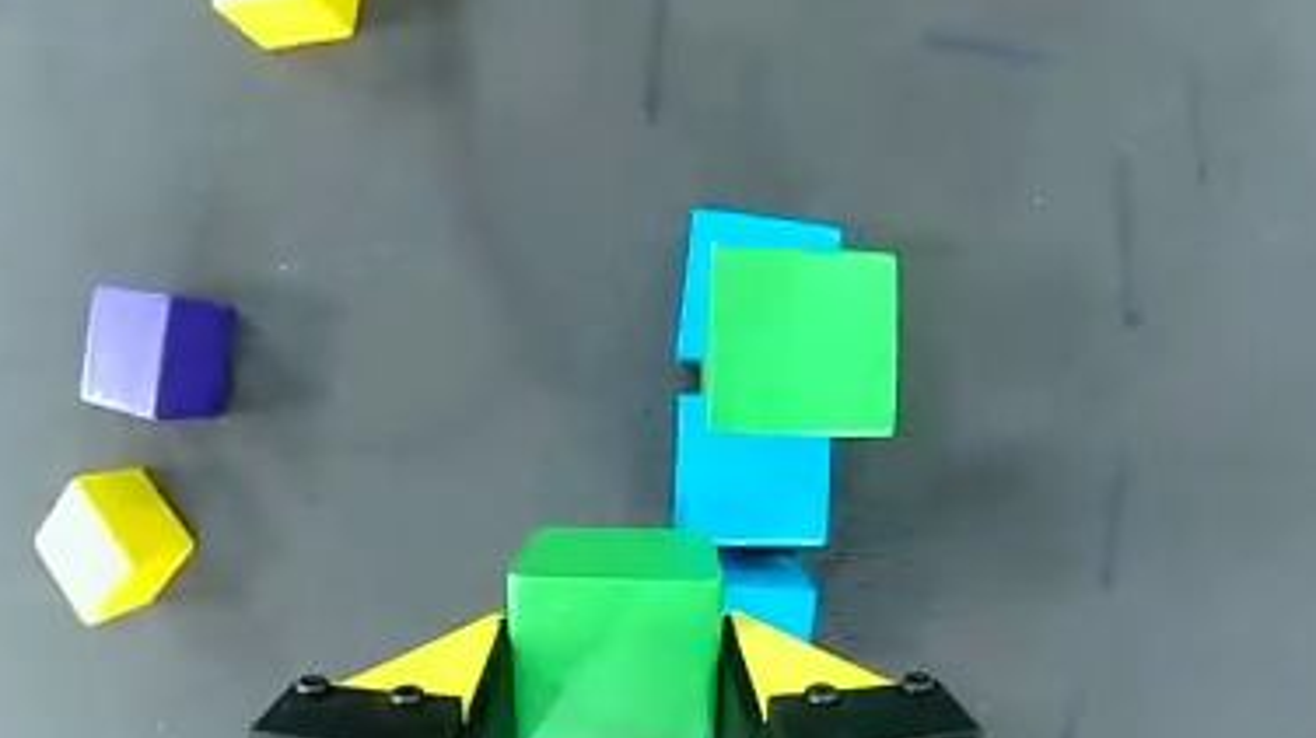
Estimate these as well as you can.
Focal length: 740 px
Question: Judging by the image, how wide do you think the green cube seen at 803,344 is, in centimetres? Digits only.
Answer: 3.0

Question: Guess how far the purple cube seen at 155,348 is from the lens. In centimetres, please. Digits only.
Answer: 14.8

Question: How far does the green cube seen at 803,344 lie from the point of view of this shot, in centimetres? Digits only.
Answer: 11.2

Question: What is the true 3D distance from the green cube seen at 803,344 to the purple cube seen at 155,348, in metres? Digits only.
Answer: 0.144

